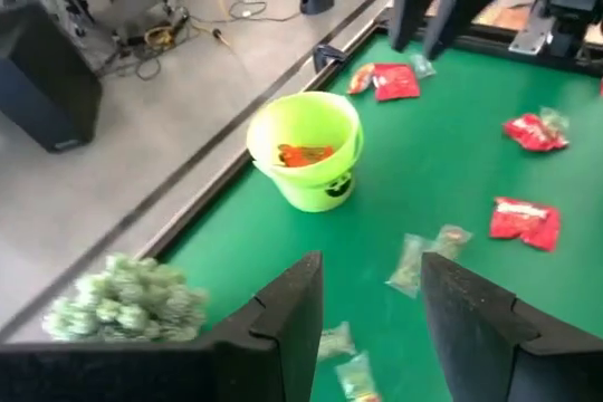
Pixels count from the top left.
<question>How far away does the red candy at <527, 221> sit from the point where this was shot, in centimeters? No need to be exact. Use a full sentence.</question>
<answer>The red candy at <527, 221> appears at a camera distance of 46 cm.</answer>
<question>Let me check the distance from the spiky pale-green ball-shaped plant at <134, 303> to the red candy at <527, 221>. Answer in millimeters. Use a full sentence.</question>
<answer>Between the spiky pale-green ball-shaped plant at <134, 303> and the red candy at <527, 221>, the distance is 459 mm.</answer>
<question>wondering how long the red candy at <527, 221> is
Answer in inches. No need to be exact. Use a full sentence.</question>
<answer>Measured end to end, the red candy at <527, 221> is approximately 3 in.</answer>
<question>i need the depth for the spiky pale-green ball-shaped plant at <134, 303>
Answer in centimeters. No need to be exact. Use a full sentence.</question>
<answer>Seen from the camera, the spiky pale-green ball-shaped plant at <134, 303> lies at a depth of 34 cm.</answer>
